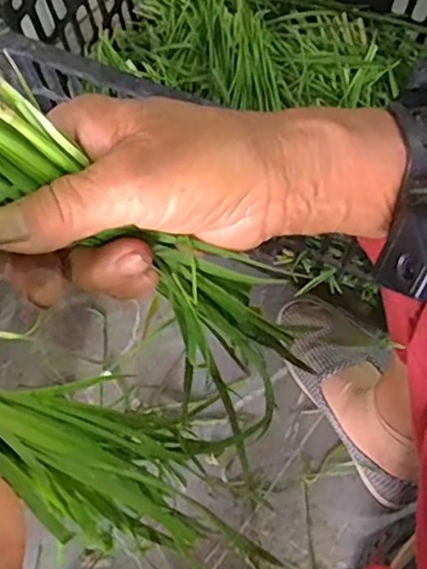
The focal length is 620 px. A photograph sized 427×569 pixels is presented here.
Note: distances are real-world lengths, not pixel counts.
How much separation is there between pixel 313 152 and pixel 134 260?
0.264 ft

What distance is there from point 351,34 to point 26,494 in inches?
25.35

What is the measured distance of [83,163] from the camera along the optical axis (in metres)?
0.230

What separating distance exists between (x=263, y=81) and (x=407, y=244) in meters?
0.479

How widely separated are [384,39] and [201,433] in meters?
0.490

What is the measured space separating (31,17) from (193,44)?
0.181 metres

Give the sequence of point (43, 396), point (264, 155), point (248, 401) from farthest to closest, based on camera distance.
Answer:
point (248, 401) → point (43, 396) → point (264, 155)

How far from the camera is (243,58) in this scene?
2.159 feet

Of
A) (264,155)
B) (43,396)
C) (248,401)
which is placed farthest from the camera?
(248,401)

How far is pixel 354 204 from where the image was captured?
25.7cm

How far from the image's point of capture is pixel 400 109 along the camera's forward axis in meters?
0.255

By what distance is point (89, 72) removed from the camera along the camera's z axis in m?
0.524

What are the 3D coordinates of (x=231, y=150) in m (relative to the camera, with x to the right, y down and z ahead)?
(0.007, -0.048, 0.218)

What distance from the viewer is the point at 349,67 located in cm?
67.6

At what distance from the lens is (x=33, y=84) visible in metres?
0.603

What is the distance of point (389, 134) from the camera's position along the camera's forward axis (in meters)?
0.248

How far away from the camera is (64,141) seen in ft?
0.735

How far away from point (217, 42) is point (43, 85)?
198mm

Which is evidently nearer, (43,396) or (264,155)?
(264,155)

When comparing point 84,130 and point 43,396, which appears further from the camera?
point 43,396

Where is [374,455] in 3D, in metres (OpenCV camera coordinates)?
(0.153, 0.161, 0.598)

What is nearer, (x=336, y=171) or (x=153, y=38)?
(x=336, y=171)

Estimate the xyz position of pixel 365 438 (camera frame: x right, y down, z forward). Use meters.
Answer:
(0.145, 0.144, 0.598)
